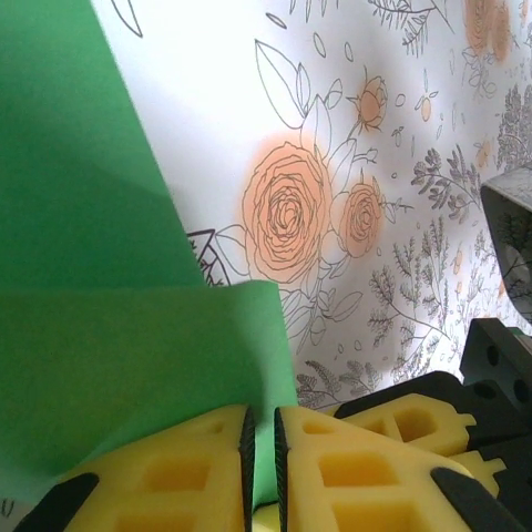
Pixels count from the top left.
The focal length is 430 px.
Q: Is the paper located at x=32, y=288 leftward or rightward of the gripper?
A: Left.
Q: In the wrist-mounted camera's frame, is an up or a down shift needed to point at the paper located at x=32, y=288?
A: Up.
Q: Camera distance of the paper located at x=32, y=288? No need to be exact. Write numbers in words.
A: Fifty-nine millimetres.
